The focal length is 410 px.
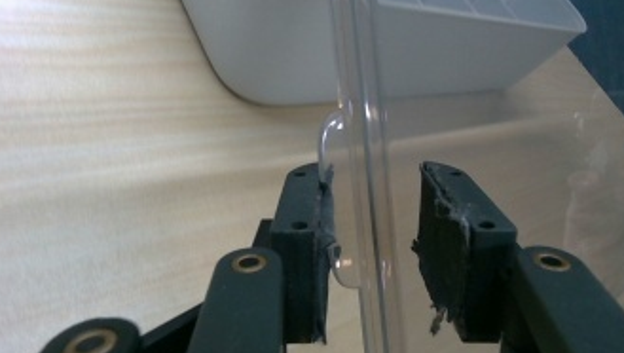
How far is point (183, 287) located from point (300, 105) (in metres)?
0.121

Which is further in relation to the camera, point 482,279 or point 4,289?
point 4,289

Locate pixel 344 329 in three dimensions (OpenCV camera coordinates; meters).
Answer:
(0.014, 0.064, 0.174)

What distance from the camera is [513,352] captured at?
0.227 ft

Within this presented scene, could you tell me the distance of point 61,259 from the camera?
141 millimetres

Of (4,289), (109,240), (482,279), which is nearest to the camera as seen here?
(482,279)

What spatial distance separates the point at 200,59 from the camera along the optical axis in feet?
0.712

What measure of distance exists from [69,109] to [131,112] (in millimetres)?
23

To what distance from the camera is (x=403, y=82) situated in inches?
7.23

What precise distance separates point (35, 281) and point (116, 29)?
0.123 meters

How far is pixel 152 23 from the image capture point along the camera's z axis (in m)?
0.215

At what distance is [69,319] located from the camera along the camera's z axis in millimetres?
134

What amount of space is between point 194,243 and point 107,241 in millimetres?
30

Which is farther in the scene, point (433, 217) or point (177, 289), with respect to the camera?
point (177, 289)

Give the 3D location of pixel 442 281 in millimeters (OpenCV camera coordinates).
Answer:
(28, 22, 86)

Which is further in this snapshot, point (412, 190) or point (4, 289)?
point (412, 190)

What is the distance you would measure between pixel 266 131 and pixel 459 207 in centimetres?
14.4

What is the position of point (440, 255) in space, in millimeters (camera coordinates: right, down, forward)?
(28, 17, 87)

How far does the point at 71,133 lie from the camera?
165mm

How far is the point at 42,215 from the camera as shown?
146 millimetres

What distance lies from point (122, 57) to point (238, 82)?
0.053 meters

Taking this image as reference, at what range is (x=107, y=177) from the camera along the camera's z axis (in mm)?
163

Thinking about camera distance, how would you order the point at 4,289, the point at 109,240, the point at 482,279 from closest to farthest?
1. the point at 482,279
2. the point at 4,289
3. the point at 109,240
